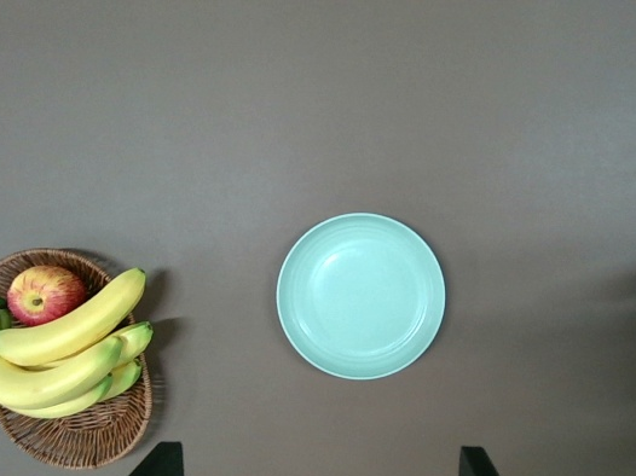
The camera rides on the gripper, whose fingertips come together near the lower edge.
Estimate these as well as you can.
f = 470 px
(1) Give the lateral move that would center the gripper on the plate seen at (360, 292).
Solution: 2.0 cm to the right
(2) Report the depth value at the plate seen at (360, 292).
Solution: 57.0 cm
